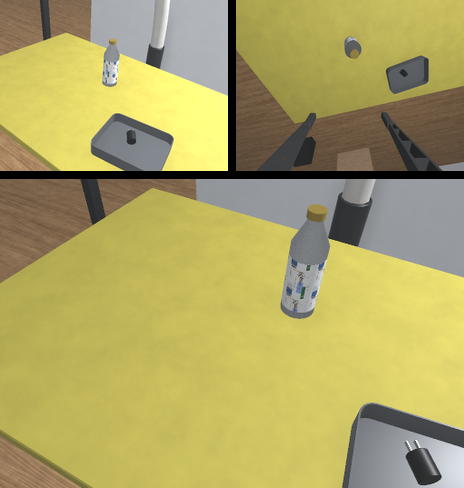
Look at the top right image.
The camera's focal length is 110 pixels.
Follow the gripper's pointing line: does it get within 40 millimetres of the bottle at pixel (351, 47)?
no
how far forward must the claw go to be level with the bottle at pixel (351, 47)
28.6 centimetres.
